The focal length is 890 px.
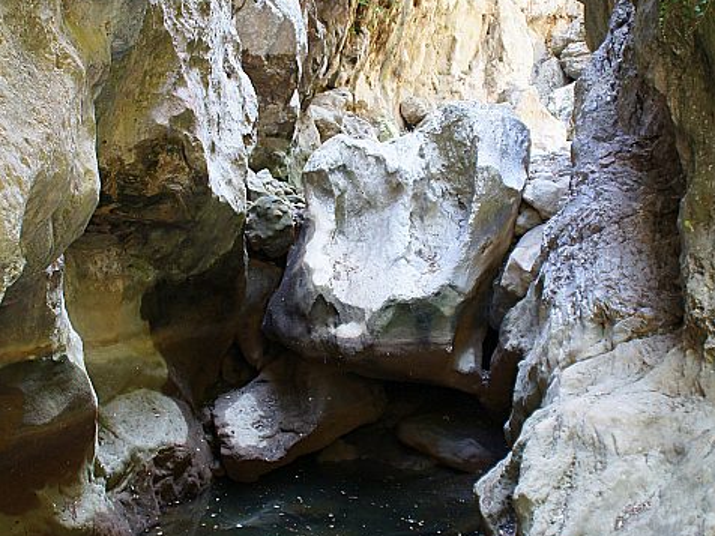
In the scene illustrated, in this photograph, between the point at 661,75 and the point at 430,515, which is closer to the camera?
the point at 661,75

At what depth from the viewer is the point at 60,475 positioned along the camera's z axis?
249 inches

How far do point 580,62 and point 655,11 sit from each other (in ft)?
55.4

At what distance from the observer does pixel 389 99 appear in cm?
1560

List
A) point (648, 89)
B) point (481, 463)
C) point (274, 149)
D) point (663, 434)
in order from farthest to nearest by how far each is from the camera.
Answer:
1. point (274, 149)
2. point (481, 463)
3. point (648, 89)
4. point (663, 434)

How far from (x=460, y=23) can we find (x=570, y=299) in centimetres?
1310

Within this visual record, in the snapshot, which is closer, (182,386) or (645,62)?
(645,62)

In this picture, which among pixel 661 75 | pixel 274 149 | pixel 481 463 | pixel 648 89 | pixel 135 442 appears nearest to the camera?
pixel 661 75

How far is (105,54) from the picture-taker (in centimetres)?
485

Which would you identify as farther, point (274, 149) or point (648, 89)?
point (274, 149)

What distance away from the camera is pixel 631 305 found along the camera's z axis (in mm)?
5307

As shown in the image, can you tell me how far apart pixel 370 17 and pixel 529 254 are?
6995 mm

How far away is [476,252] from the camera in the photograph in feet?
29.8

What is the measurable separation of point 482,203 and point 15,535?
5308 mm

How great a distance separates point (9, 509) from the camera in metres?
6.06

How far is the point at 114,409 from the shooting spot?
826cm

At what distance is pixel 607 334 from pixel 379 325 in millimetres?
3867

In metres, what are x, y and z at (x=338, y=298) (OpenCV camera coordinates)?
(-0.19, 0.31, 9.19)

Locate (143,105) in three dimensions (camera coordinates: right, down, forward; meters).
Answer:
(-1.61, -1.22, 6.78)

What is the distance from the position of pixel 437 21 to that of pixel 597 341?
12.8m

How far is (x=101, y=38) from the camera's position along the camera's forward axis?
188 inches

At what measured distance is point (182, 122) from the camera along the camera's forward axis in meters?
7.03

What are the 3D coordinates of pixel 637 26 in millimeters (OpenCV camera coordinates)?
(1888, -1629, 5979)
